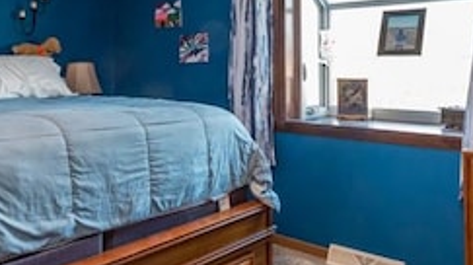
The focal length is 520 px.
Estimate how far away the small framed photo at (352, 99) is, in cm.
355.0
